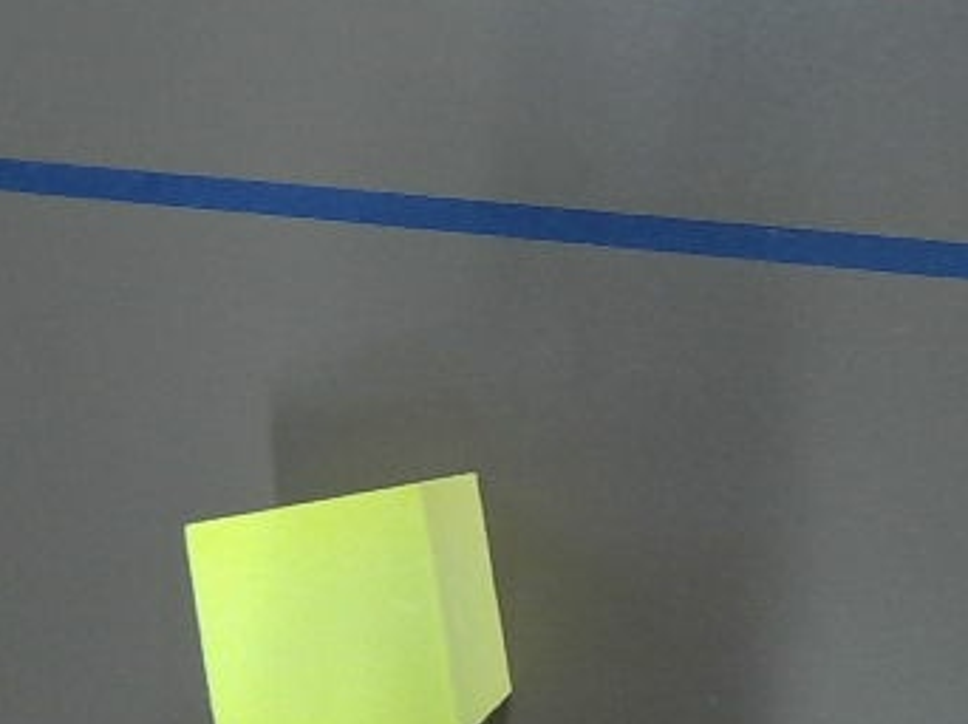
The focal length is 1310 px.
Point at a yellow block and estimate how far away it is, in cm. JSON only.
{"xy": [346, 609], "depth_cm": 31.5}
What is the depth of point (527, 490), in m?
0.373
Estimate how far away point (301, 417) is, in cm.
38.3
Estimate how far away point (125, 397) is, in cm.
39.0
